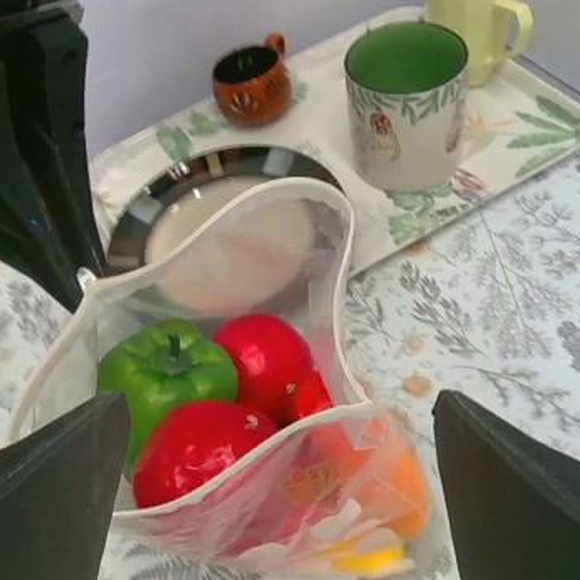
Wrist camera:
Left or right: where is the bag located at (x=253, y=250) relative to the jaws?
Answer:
Left
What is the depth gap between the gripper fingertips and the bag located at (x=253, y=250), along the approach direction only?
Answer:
Around 17.2cm
